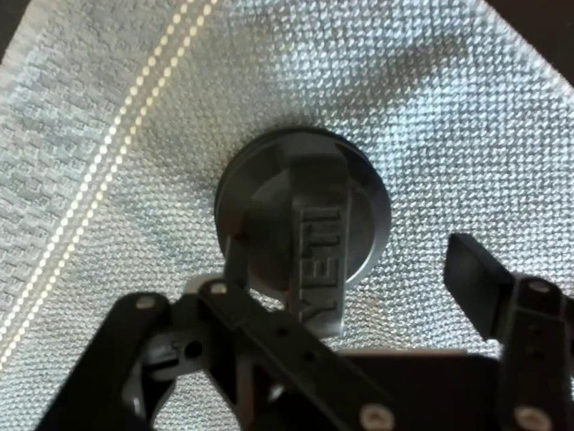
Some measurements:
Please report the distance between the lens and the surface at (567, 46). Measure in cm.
~21.7 centimeters
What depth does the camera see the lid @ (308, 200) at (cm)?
~14.2 centimeters
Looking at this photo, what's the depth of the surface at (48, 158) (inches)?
~8.3 inches
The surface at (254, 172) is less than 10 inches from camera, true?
Yep
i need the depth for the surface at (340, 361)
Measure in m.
~0.087 meters
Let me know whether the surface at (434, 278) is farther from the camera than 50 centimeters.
Nope
